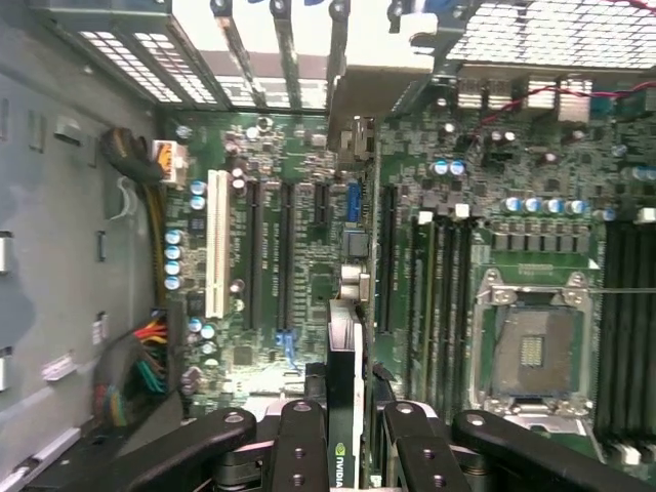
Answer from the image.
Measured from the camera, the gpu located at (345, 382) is 5 inches away.
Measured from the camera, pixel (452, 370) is 10 inches away.
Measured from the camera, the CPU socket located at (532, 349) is 10 inches away.
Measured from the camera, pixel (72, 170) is 6 inches away.
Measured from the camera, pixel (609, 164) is 10 inches away.
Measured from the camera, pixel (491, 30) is 7 inches away.
